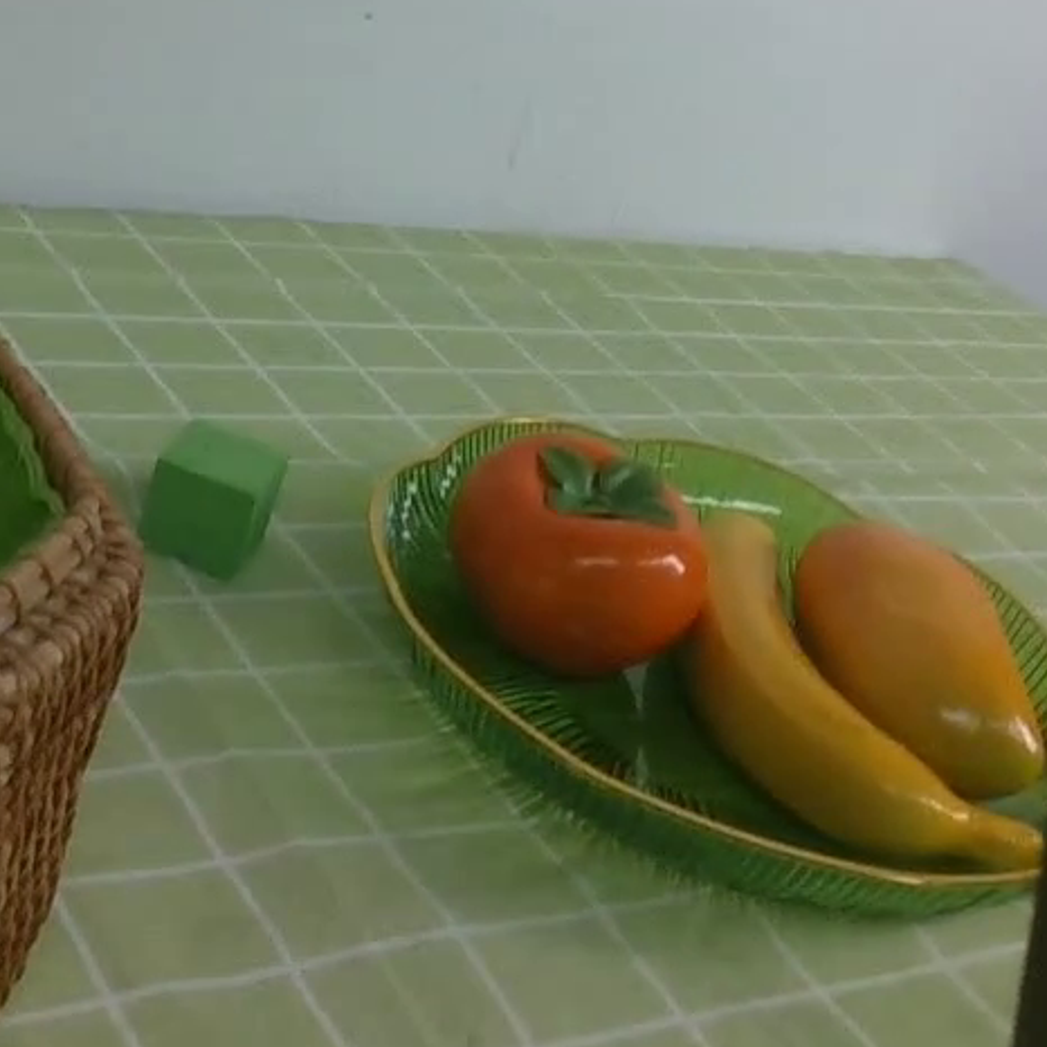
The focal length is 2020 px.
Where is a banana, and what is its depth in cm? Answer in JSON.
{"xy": [841, 774], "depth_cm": 55.2}
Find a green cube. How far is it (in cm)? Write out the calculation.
Pixel: (223, 470)
Endpoints: (184, 563), (237, 432)
Apparent size = sqrt((237 - 184)^2 + (563 - 432)^2) = 141 px
True size ≈ 4.3 cm
Distance from the camera = focal length * true size / apparent size = 2020 * 4.3 / 141 = 61.6 cm
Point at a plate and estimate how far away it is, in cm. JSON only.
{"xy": [652, 751], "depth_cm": 58.1}
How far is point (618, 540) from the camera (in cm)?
58.6
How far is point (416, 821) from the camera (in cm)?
52.1
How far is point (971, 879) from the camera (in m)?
0.525
